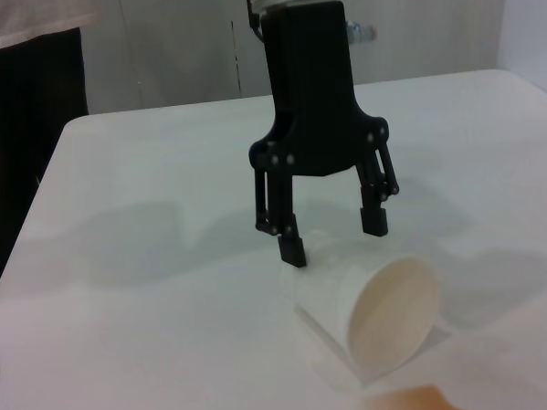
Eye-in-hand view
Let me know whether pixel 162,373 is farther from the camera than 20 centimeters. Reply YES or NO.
YES.

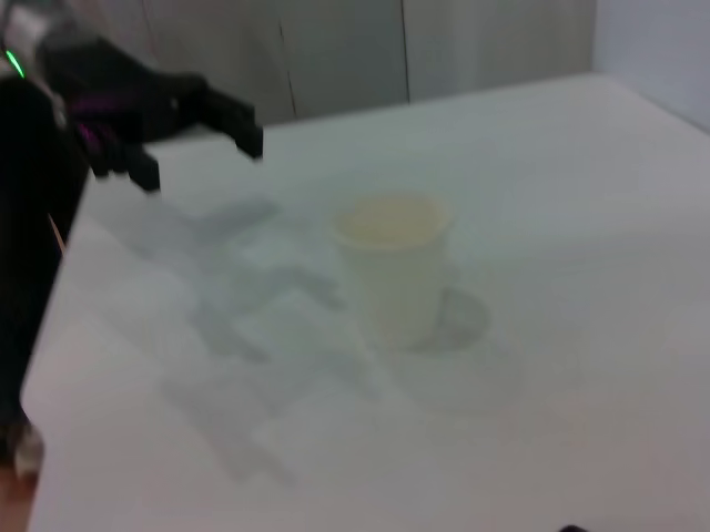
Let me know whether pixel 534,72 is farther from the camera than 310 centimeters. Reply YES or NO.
NO.

